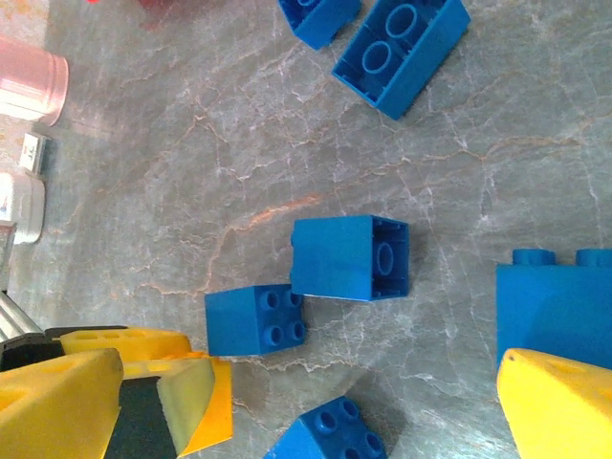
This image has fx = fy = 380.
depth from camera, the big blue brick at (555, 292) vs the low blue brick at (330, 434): closer
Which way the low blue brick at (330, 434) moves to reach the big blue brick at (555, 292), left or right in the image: right.
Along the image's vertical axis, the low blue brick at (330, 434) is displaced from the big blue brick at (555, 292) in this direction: down.
